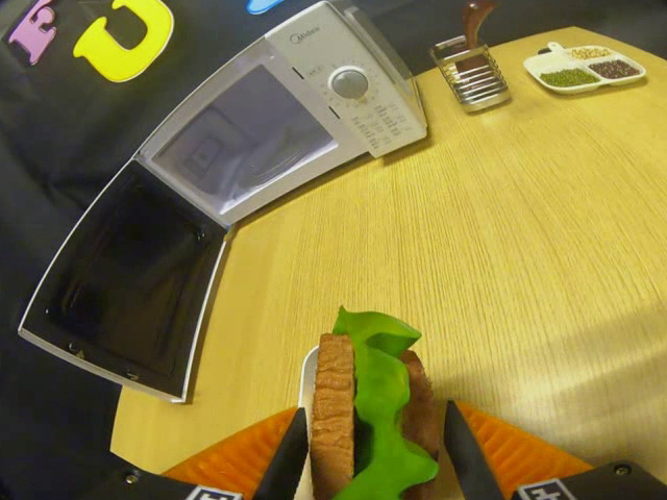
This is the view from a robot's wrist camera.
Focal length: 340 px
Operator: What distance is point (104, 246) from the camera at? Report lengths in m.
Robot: 0.358 m
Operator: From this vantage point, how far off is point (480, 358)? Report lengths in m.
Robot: 0.201 m
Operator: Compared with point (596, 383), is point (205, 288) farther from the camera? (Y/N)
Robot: Y
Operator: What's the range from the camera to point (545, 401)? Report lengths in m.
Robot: 0.153 m
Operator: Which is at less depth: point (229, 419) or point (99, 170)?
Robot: point (229, 419)
